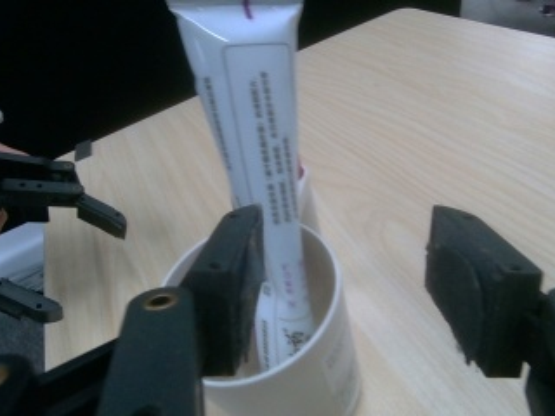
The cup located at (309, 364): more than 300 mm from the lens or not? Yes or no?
no
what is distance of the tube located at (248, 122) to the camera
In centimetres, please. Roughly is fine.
14 cm or so.
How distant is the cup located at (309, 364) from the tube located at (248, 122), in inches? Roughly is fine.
Roughly 4 in.
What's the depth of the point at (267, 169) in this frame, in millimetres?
Close to 141 mm.
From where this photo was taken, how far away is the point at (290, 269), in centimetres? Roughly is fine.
It's about 15 cm away.
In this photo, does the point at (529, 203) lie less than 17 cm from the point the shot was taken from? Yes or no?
no
